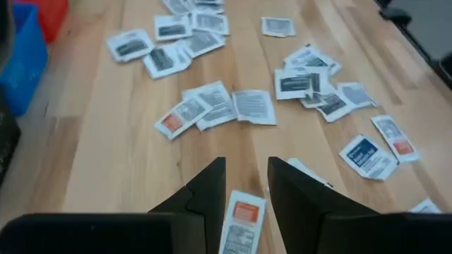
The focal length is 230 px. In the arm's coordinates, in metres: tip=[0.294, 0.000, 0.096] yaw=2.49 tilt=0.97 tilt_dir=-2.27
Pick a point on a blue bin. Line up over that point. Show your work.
Blue bin: pixel (25, 65)
Going straight down, the gripper lands at: (231, 224)
Gap right in the picture: about -0.204 m
Gap up in the picture: about 0.130 m
Picture right, in the arm's axes = (cos(yaw), sin(yaw)) = (cos(2.49), sin(2.49)) = (-0.795, 0.606)
Picture up, in the arm's axes = (-sin(yaw), cos(yaw)) = (-0.606, -0.795)
Move = gap right * picture right + gap up * picture up = -0.204 * (-0.795, 0.606) + 0.130 * (-0.606, -0.795) = (0.083, -0.227) m
Target = tip + move = (0.294, 0.000) + (0.083, -0.227) = (0.377, -0.227) m
Length of the move = sqrt(0.083^2 + (-0.227)^2) = 0.242 m
Lined up before the move (within 0.02 m)? 0.242 >= 0.02, so no
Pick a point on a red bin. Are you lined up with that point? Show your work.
Red bin: pixel (52, 17)
Going straight down, the gripper lands at: (231, 224)
Gap right in the picture: about -0.221 m
Gap up in the picture: about 0.222 m
Picture right, in the arm's axes = (cos(yaw), sin(yaw)) = (cos(2.49), sin(2.49)) = (-0.795, 0.606)
Picture up, in the arm's axes = (-sin(yaw), cos(yaw)) = (-0.606, -0.795)
Move = gap right * picture right + gap up * picture up = -0.221 * (-0.795, 0.606) + 0.222 * (-0.606, -0.795) = (0.041, -0.310) m
Target = tip + move = (0.294, 0.000) + (0.041, -0.310) = (0.335, -0.310) m
Length of the move = sqrt(0.041^2 + (-0.310)^2) = 0.313 m
Lined up (within 0.02 m)? 0.313 >= 0.02, so no
